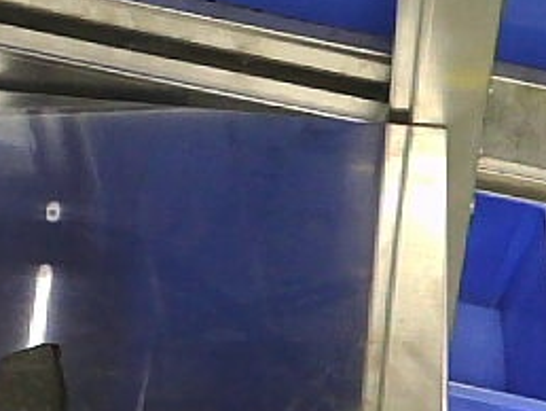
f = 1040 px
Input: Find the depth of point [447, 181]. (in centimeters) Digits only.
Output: 70.5
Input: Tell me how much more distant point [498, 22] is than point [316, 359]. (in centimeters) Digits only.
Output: 11.3
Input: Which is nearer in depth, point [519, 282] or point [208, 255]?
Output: point [208, 255]
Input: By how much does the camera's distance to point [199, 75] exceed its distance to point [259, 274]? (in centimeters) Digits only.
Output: 14.1
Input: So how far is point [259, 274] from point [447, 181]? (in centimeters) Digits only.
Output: 18.8
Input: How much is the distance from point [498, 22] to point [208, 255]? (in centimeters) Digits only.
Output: 23.0
